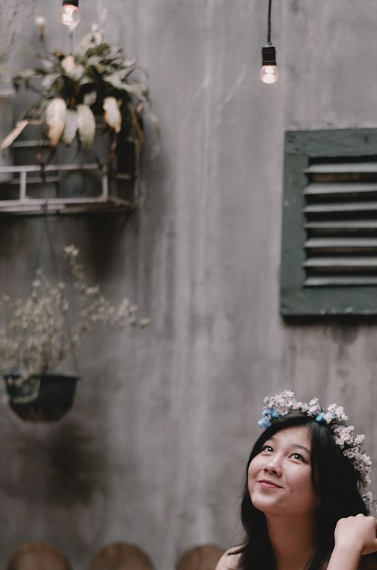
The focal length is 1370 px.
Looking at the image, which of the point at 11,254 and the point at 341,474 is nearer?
the point at 341,474

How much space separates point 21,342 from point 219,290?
83 cm

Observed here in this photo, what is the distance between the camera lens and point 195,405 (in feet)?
18.1

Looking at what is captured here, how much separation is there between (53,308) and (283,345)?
963 millimetres

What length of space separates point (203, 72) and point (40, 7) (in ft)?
2.67

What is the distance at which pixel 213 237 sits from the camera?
18.4 ft

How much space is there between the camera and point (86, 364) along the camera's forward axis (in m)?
5.67

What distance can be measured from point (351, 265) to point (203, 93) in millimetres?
974

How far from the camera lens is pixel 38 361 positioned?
5424mm

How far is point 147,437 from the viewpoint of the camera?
219 inches

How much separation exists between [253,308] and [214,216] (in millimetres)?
418

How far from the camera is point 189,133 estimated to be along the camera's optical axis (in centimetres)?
569

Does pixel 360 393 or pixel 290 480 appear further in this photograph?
pixel 360 393

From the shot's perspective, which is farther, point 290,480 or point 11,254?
point 11,254

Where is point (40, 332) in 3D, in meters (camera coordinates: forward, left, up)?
(5.46, 0.59, -0.19)

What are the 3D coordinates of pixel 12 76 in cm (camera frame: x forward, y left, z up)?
(573, 72, 85)

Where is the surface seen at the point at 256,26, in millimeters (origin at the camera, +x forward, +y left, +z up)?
(5687, -281, 1059)

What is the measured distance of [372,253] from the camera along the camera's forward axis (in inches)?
212

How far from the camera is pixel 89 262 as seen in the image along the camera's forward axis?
18.9 ft

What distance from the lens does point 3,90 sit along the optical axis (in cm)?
591

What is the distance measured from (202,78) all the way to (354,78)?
640mm
